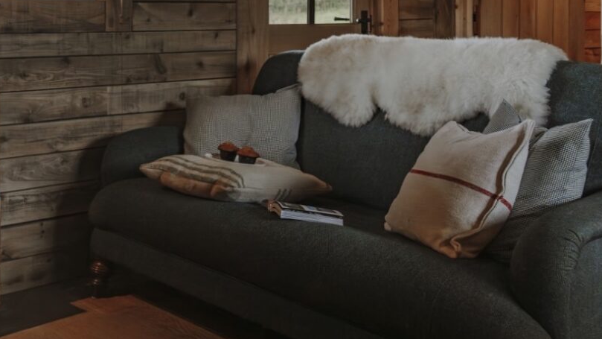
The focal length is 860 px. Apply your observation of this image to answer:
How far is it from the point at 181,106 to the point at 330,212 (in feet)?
4.40

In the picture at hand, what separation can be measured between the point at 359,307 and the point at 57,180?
166cm

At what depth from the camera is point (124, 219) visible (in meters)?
3.04

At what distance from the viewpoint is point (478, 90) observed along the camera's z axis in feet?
9.04

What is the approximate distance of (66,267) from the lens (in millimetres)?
3497

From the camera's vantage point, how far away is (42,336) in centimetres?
288

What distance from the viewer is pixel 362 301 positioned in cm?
221

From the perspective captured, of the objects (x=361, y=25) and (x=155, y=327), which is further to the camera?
(x=361, y=25)

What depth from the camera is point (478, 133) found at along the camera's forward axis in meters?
2.56

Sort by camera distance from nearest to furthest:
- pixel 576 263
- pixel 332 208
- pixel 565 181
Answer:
pixel 576 263
pixel 565 181
pixel 332 208

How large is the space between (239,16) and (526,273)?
2.32 meters

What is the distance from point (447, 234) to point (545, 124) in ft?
1.87

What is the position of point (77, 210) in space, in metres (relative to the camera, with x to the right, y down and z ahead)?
(-0.92, 0.17, 3.51)

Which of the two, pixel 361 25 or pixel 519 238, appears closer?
pixel 519 238

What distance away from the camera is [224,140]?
3.30 metres

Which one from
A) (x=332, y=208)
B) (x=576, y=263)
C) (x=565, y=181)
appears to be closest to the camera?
(x=576, y=263)

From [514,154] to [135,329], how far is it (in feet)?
4.66

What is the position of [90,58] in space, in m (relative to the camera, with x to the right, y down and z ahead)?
(-0.85, -0.45, 3.43)

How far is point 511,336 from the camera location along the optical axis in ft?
6.28

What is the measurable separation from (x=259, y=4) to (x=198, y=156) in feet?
3.72

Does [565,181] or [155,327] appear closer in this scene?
[565,181]

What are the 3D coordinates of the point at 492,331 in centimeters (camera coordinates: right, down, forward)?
(42, 35, 194)

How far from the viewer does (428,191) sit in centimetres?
236
